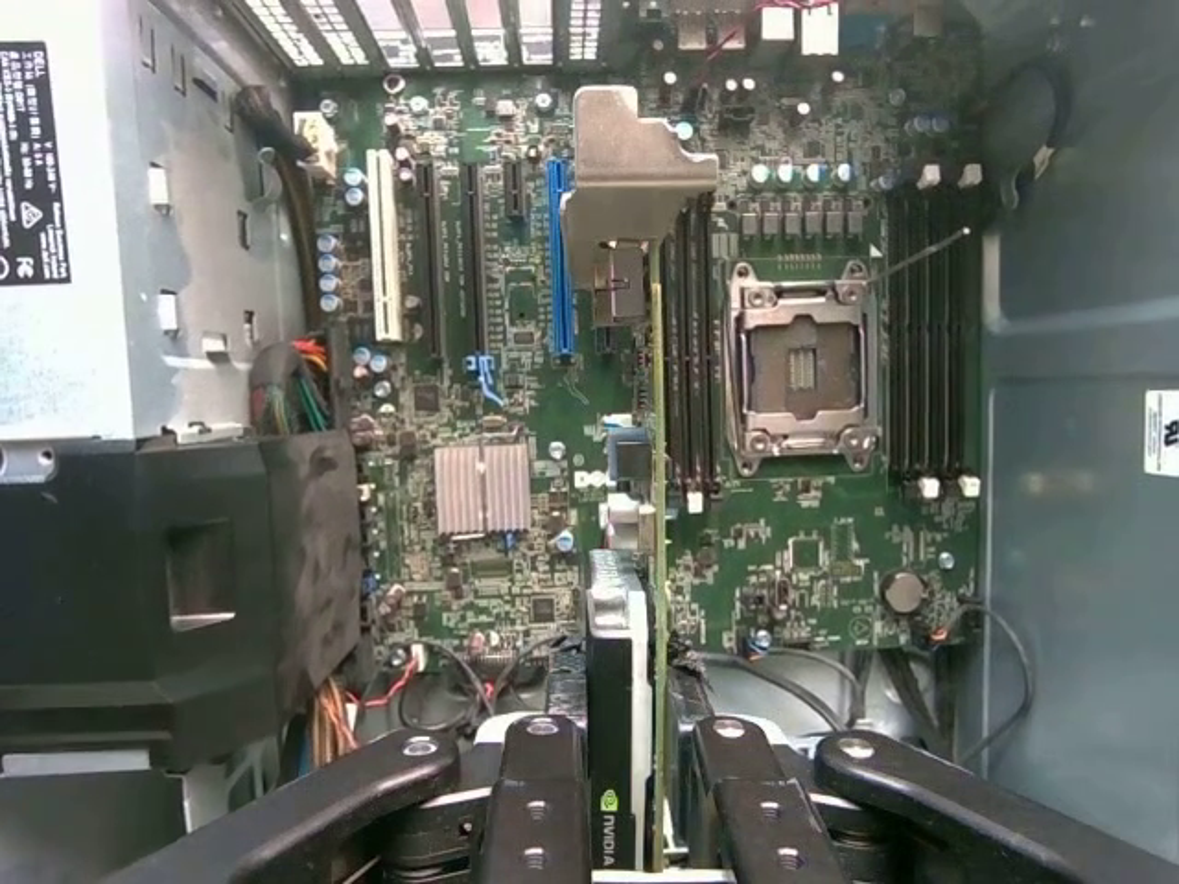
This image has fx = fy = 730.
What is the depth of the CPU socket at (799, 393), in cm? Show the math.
Real span ≈ 8.3 cm
Endpoints: (798, 283), (801, 454)
Apparent span = √((801 - 798)² + (454 - 283)²) = 171 px
Distance from the camera = focal length × real span / apparent span = 730 × 8.3 / 171 = 35.4 cm
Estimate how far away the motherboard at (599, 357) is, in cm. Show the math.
Real span ≈ 31.1 cm
Endpoints: (332, 376), (977, 331)
Apparent span = √((977 - 332)² + (376 - 331)²) = 647 px
Distance from the camera = focal length × real span / apparent span = 730 × 31.1 / 647 = 35.1 cm
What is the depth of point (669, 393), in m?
0.350
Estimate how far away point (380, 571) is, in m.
0.354
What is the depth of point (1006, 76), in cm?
32.3
